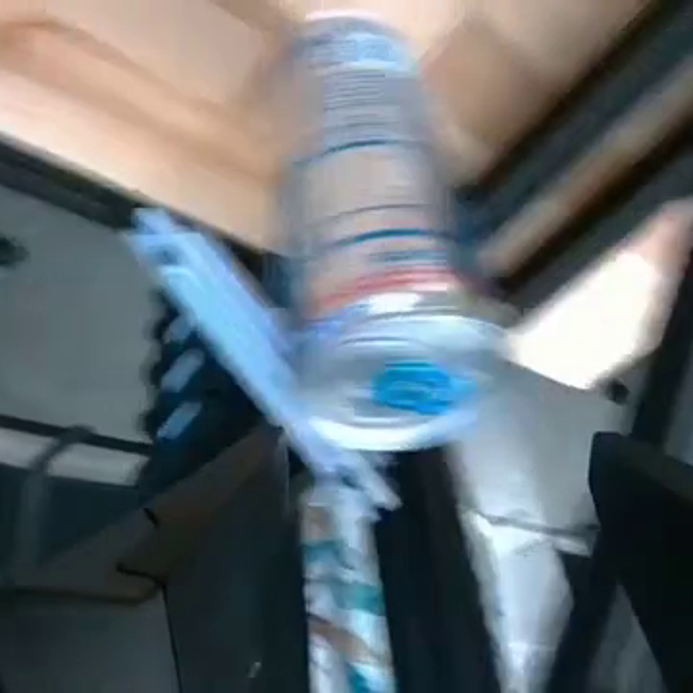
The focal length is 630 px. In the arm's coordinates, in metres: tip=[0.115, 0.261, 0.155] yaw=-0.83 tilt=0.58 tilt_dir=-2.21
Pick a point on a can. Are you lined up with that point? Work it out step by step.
Can: pixel (376, 251)
Going straight down, the gripper lands at: (373, 26)
Error right in the image ≈ -0.009 m
Error up in the image ≈ -0.008 m
Image right, in the arm's axes = (cos(yaw), sin(yaw)) = (cos(-0.83), sin(-0.83)) = (0.675, -0.738)
Image up, in the arm's axes = (-sin(yaw), cos(yaw)) = (0.738, 0.675)
Move = error right × image right + error up × image up = -0.009 × (0.675, -0.738) + (-0.008) × (0.738, 0.675) = (-0.012, 0.001) m
Goal = tip + move = (0.115, 0.261) + (-0.012, 0.001) = (0.103, 0.262) m
Distance to move = √((-0.012)² + 0.001²) = 0.012 m
Lined up (within 0.02 m)? 0.012 < 0.02, so yes
